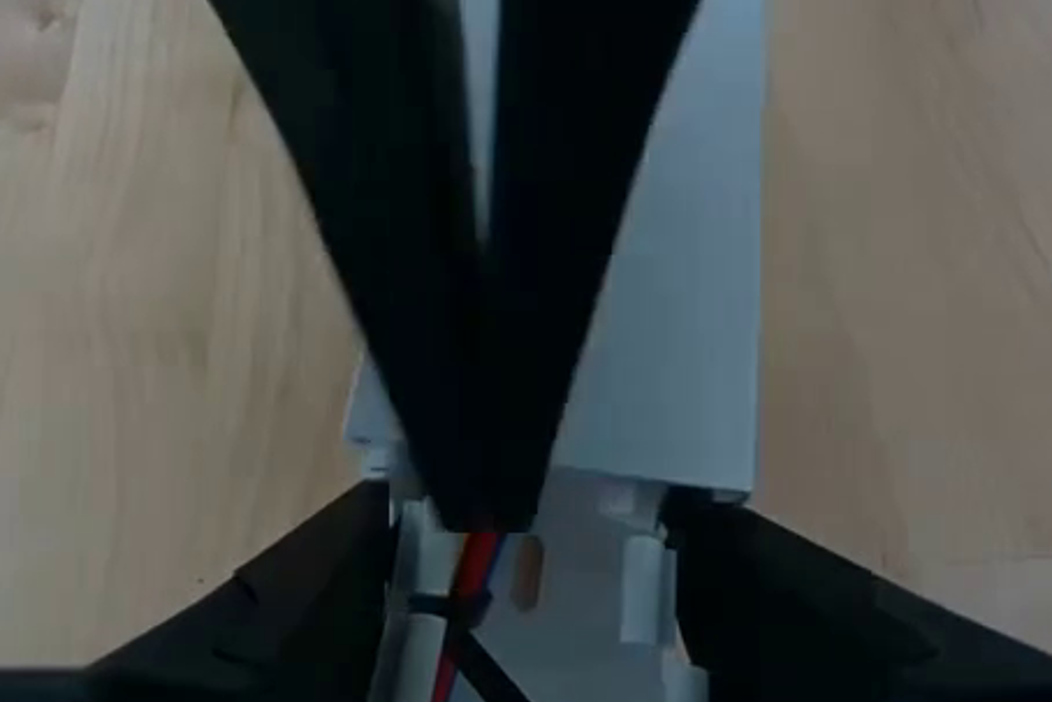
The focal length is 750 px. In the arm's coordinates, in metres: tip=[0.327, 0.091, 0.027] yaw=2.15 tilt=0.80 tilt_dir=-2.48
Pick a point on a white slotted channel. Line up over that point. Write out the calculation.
White slotted channel: pixel (531, 619)
Going straight down, the gripper lands at: (538, 513)
Gap right in the image ≈ -0.001 m
Gap up in the image ≈ -0.011 m
Image right, in the arm's axes = (cos(yaw), sin(yaw)) = (cos(2.15), sin(2.15)) = (-0.547, 0.837)
Image up, in the arm's axes = (-sin(yaw), cos(yaw)) = (-0.837, -0.547)
Move = gap right × image right + gap up × image up = -0.001 × (-0.547, 0.837) + (-0.011) × (-0.837, -0.547) = (0.010, 0.005) m
Goal = tip + move = (0.327, 0.091) + (0.010, 0.005) = (0.337, 0.096) m
Length of the move = √(0.010² + 0.005²) = 0.011 m
Lined up already (within 0.02 m)? 0.011 < 0.02, so yes
